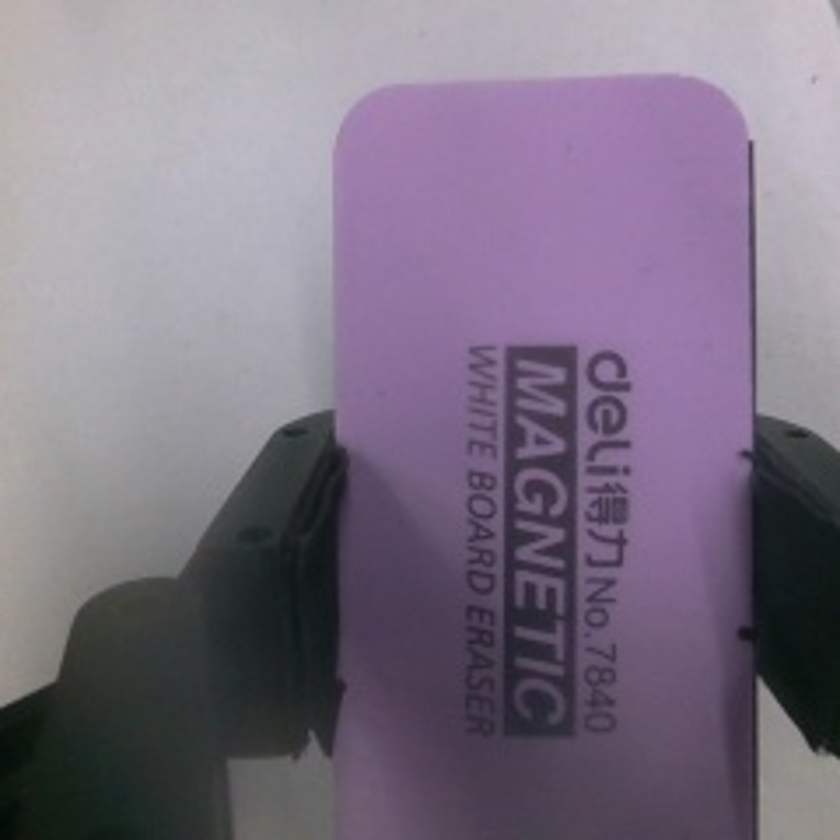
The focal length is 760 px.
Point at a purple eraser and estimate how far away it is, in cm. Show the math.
Position in the image: (544, 201)
Edges: (351, 458), (743, 458)
Apparent size = 743 - 351 = 392 px
Physical size ≈ 4.1 cm
Depth = focal length · physical size / apparent size = 760 · 4.1 / 392 = 7.9 cm
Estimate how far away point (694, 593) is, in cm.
7.8
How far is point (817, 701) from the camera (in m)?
0.071
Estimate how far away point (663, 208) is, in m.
0.081
